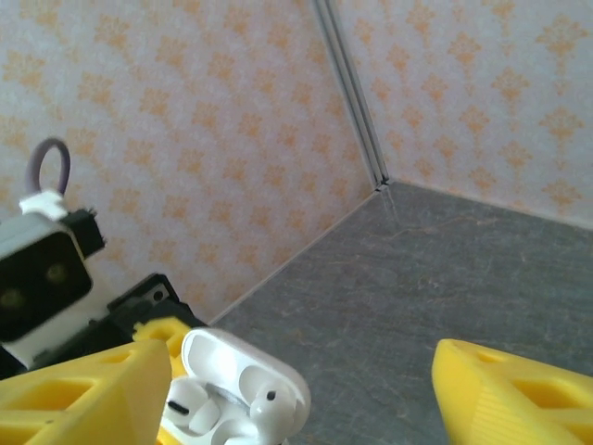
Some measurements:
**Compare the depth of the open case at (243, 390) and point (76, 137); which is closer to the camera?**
open case at (243, 390)

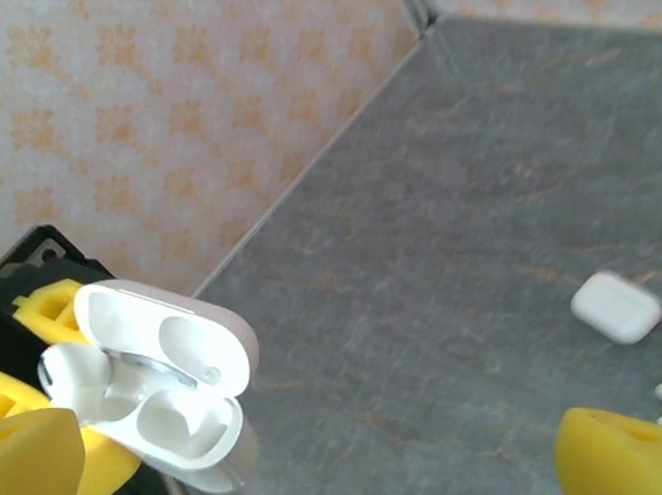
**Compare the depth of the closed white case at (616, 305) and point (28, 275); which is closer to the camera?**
point (28, 275)

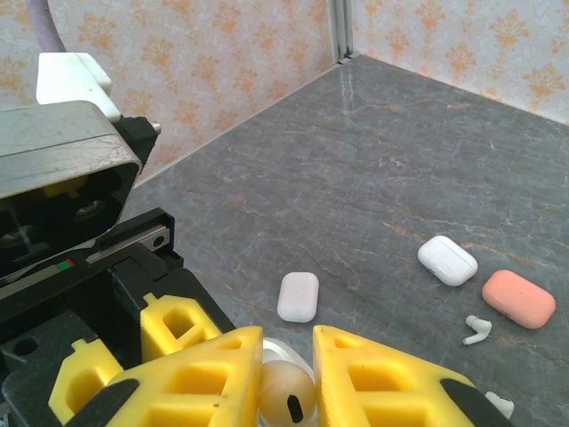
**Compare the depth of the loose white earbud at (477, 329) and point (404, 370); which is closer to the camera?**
point (404, 370)

